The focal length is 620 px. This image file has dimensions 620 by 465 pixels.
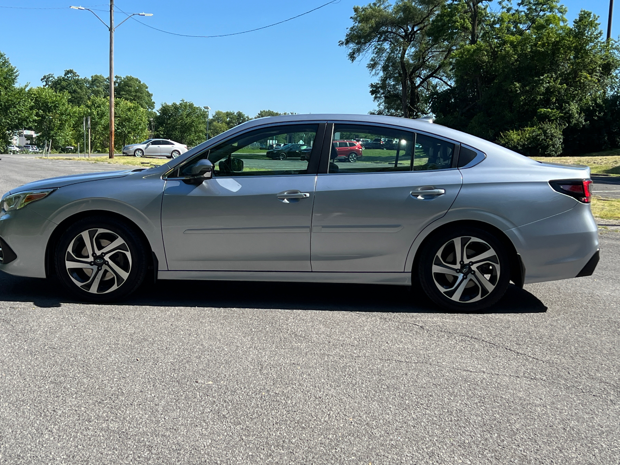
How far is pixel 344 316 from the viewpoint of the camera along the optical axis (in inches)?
196

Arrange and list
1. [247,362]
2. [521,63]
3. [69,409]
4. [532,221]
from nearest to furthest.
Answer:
[69,409]
[247,362]
[532,221]
[521,63]

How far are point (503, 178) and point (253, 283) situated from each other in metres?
2.60

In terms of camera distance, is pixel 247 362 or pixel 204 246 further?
pixel 204 246

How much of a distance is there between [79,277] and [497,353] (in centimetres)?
336

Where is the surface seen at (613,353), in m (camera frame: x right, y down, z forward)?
(2.04, 0.82, 4.17)

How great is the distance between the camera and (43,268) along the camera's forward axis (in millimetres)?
5164

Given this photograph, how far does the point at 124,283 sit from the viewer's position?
5.12 m

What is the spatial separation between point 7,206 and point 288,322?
104 inches

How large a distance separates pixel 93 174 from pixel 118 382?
2598 millimetres

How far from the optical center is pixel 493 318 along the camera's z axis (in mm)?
5010

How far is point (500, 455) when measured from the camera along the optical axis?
108 inches

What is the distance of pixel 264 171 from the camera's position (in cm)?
515

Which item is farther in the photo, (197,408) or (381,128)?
(381,128)

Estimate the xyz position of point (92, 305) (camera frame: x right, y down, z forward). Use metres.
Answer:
(-1.81, 0.61, 5.11)

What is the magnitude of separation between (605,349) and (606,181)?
21776mm

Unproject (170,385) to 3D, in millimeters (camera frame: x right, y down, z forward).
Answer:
(-782, 858, 3468)

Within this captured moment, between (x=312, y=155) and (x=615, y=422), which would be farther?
(x=312, y=155)

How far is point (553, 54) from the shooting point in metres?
42.5

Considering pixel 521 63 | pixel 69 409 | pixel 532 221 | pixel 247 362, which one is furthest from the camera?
pixel 521 63

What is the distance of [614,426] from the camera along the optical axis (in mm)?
3068

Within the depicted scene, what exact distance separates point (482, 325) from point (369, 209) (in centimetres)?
125

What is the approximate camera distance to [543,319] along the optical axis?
5.00 metres
